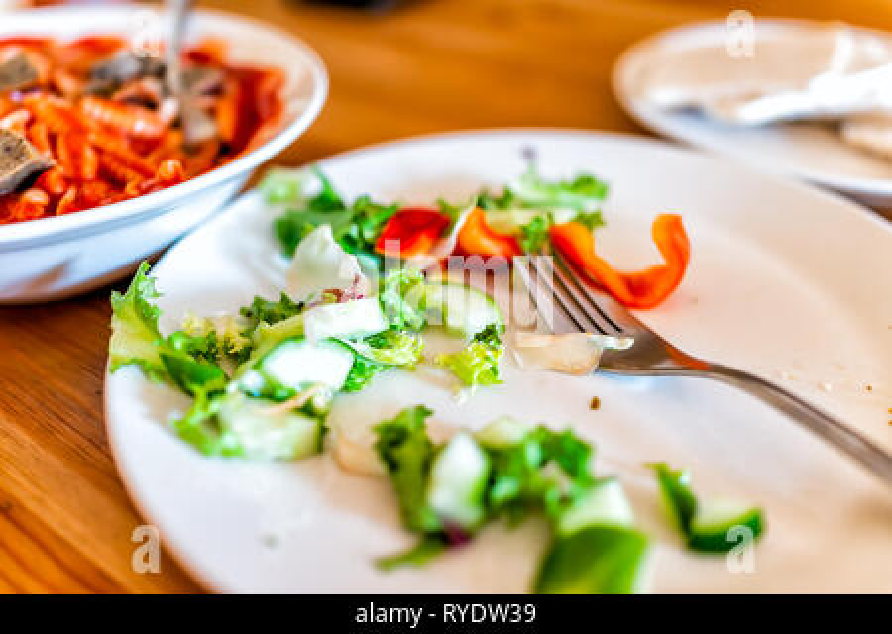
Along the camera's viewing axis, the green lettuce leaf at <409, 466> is 33.8 cm out.
